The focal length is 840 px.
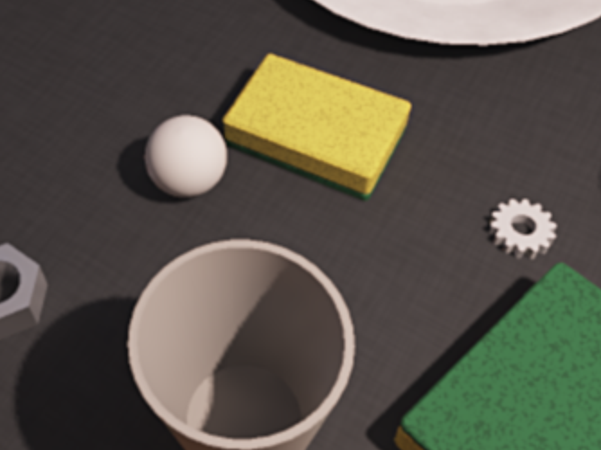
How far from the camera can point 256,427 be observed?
38.4 cm

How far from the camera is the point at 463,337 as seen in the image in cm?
41.7

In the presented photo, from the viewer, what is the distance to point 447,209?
455 millimetres

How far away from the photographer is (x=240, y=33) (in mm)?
520

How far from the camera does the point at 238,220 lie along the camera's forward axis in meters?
0.45
